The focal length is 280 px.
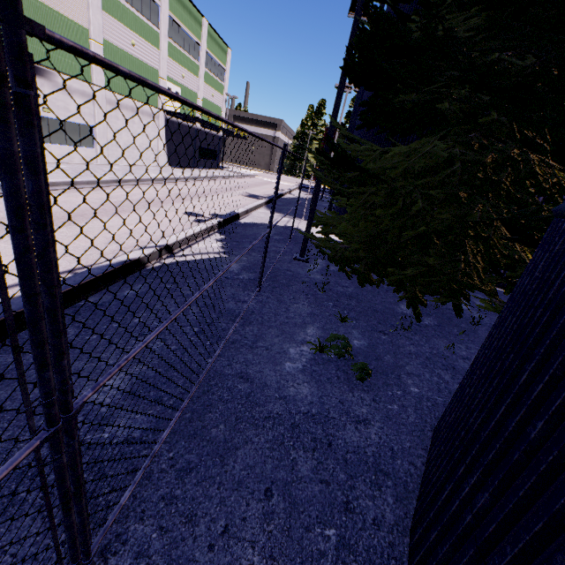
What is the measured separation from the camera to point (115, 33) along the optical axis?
20.0 m

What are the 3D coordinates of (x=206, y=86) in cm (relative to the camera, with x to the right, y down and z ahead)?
(-925, -2379, 3422)

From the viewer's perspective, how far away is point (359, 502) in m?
2.75

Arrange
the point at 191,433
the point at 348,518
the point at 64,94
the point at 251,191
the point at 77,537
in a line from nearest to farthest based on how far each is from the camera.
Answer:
the point at 77,537
the point at 348,518
the point at 191,433
the point at 64,94
the point at 251,191

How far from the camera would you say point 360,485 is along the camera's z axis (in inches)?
114

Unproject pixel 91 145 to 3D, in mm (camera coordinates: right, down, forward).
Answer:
(-13827, -9931, 20438)

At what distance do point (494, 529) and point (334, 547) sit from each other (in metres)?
1.47

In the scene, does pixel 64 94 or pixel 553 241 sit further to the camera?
pixel 64 94

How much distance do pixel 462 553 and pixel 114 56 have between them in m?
29.1

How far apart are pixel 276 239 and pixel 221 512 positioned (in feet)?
31.5

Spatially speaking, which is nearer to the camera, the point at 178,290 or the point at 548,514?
the point at 548,514

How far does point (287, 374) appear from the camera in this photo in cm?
421

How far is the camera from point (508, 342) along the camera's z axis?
2287mm

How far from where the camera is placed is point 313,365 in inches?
179

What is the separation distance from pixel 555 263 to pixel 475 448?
4.75 feet

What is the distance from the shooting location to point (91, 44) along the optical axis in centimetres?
1830

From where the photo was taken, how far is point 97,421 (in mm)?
2982

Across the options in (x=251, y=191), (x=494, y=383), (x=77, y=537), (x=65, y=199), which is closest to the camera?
(x=77, y=537)

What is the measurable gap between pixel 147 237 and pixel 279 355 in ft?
21.3

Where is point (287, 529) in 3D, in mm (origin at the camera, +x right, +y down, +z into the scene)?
(42, 2127, 2436)

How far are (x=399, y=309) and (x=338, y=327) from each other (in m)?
2.40

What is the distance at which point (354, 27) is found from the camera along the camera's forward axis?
23.2 feet

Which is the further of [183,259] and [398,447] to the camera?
[183,259]
